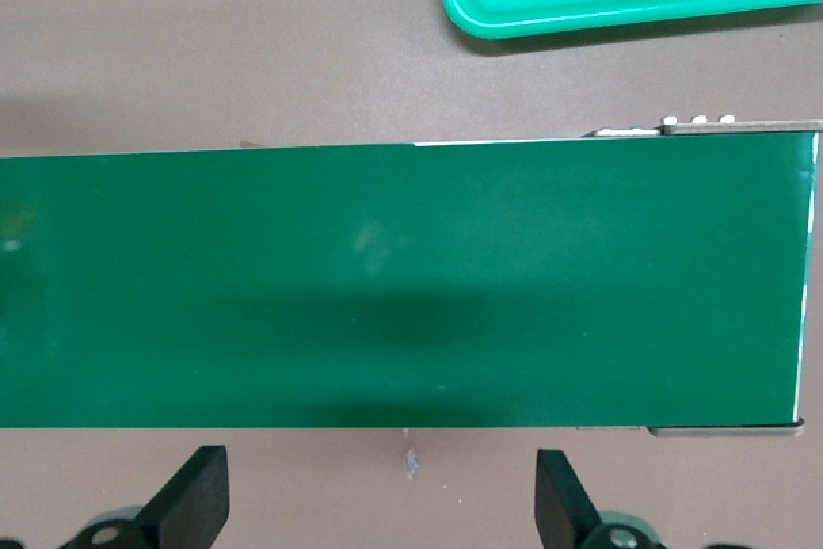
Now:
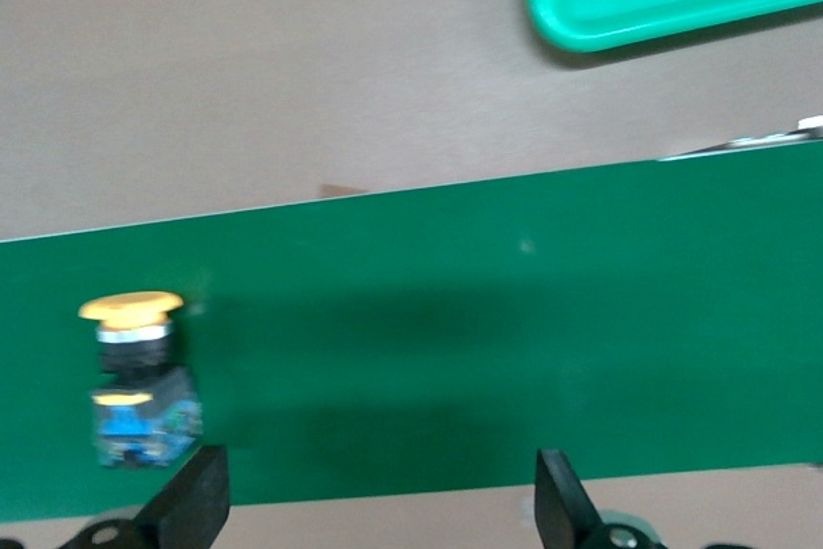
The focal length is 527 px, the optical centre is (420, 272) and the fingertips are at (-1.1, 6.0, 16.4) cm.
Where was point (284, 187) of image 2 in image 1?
[206, 140]
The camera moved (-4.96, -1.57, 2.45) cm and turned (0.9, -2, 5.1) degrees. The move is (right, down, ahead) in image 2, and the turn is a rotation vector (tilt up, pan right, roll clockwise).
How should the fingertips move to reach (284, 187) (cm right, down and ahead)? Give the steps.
Match in image 1: (206, 140)
Lens distortion: small
With the camera's turn undone = (206, 140) rotated by (-0.9, 2, -5.1) degrees = (218, 169)
Parallax in x = 218 - 284 = -66 px
Pixels from centre = 218 - 420 = -202 px
Depth = (focal length * move right - pixels from centre * move ahead) / parallax = (527 * (-4.96) - (-202) * 2.45) / (-66) = (-2613.92 - (-494.9)) / (-66) = -2119.02 / (-66) = 32.1 cm
Right of the camera = (x - centre x) * depth / focal length = (284 - 420) * 32.1 / 527 = -8.3 cm
Down from the camera = (y - centre y) * depth / focal length = (187 - 272) * 32.1 / 527 = -5.2 cm
Offset = (right, down, depth) - fingertips = (-8.3, -5.2, 32.1) - (-1.1, 6.0, 16.4) = (-7.2, -11.2, 15.7) cm
Between the fingers? no
